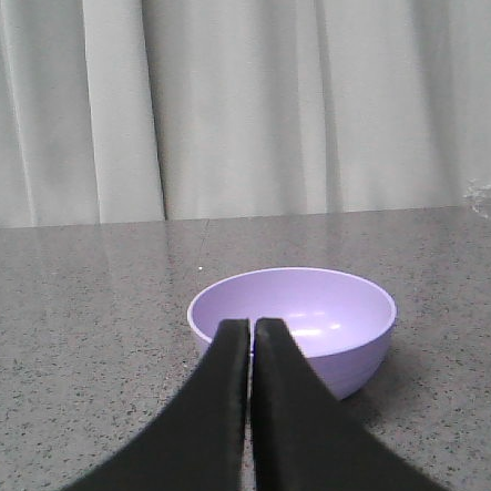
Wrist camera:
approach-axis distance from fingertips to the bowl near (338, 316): 24.4 centimetres
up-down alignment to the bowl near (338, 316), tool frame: 13.5 centimetres down
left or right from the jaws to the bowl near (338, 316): right
